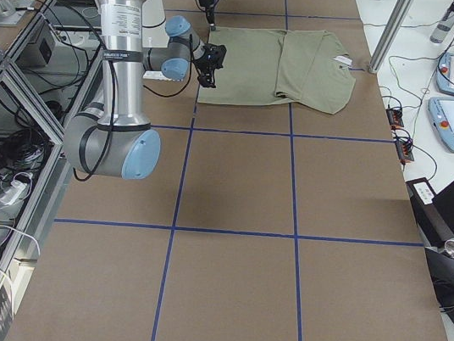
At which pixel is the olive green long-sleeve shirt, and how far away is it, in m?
(312, 68), 1.453 m
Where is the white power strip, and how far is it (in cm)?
(16, 187), 184.3 cm
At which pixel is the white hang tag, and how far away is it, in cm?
(340, 58), 148.8 cm
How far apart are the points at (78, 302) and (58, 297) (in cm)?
6.2
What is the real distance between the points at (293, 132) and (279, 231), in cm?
40.8
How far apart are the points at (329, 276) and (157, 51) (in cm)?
86.3
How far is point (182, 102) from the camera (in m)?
1.338
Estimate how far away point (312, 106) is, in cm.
131.4
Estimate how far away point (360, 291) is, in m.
0.912
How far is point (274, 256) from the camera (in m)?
0.970
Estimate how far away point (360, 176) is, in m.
1.129
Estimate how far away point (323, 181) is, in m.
1.121
